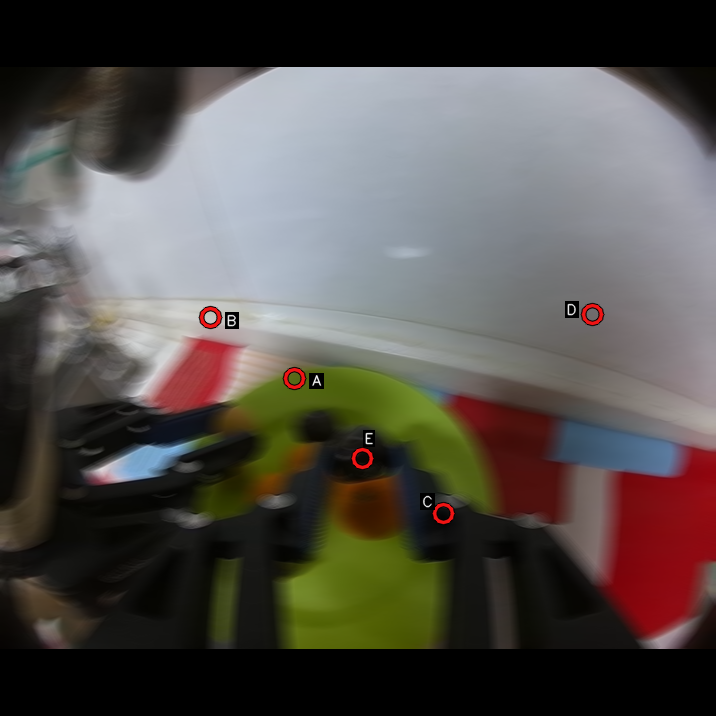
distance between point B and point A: 14 cm
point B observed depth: 27 cm
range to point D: 12 cm
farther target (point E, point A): point A
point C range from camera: 7 cm
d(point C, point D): 15 cm
